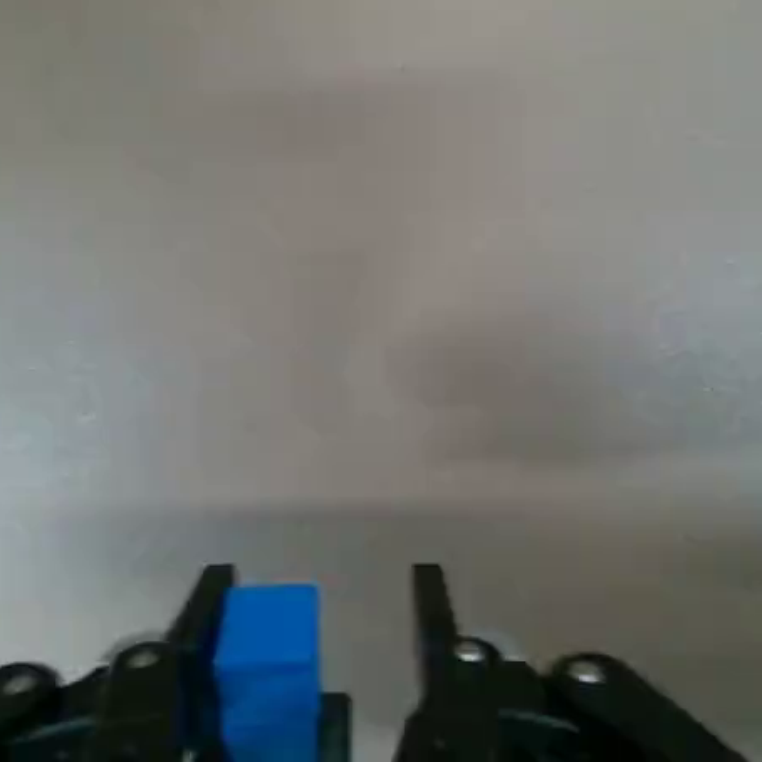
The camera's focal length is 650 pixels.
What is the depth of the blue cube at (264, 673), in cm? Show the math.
Actual span ≈ 1.9 cm
Edge pixels: (215, 673), (319, 673)
Apparent span = 319 − 215 = 104 px
Depth = focal length × actual span / apparent span = 650 × 1.9 / 104 = 11.9 cm
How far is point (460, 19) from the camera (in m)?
0.148
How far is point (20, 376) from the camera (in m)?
0.200
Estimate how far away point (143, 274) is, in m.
0.182
